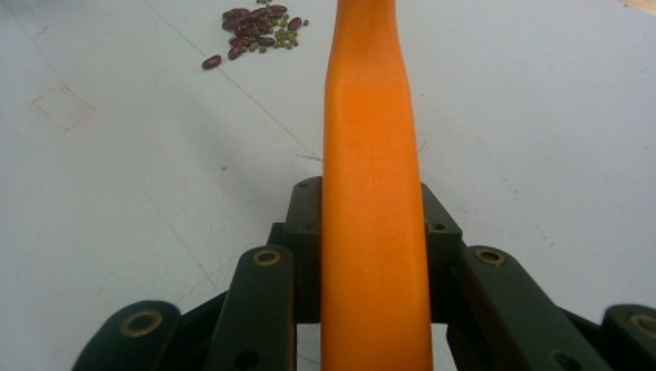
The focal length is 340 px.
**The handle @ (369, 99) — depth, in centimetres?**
8.6 cm.

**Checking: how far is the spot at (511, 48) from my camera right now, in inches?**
10.2 in.

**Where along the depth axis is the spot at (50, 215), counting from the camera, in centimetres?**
19.4 cm.

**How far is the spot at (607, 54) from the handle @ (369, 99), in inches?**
10.8 in.

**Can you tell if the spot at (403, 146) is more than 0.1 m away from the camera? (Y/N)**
N.

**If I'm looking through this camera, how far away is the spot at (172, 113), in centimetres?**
23.0 cm.

